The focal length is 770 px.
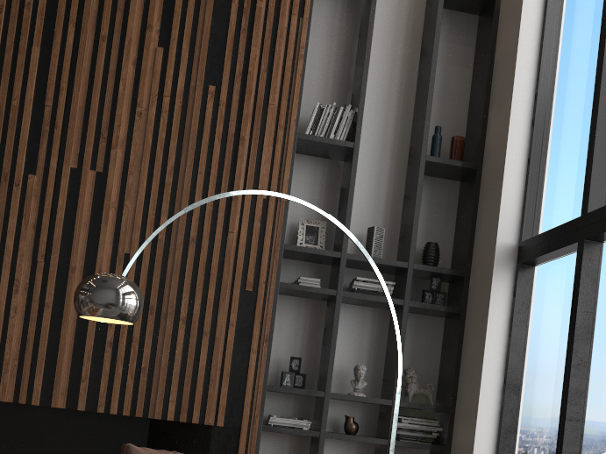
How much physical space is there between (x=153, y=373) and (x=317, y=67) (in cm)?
273

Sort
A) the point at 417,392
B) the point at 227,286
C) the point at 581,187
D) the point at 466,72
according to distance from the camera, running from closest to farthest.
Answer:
the point at 581,187 → the point at 227,286 → the point at 417,392 → the point at 466,72

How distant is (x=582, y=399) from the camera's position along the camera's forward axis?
436cm

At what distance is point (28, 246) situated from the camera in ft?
16.9

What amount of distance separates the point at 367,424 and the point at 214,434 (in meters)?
1.30

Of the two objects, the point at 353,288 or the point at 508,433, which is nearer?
the point at 508,433

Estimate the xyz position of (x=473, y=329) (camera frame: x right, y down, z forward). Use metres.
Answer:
(1.23, 0.74, 5.53)

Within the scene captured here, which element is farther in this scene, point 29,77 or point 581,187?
point 29,77

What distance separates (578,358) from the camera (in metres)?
4.40

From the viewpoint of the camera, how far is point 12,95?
5.33m

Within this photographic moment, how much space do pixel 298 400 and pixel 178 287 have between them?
129 centimetres

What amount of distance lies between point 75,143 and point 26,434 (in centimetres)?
206

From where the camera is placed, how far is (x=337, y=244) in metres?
5.88

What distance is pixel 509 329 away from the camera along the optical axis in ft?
17.4

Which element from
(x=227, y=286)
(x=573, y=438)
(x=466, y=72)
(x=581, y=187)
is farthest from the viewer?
(x=466, y=72)

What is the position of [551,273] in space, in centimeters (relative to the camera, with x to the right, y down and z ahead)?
(163, 31, 510)

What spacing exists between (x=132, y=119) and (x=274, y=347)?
1.90 meters

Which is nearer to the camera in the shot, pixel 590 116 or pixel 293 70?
pixel 590 116

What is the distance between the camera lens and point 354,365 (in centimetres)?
584

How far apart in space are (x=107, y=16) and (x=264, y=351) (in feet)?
8.18

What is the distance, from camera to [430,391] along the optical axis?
5.74 m

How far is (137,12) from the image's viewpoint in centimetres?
561

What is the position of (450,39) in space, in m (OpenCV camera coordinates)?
(1.17, -1.46, 6.53)
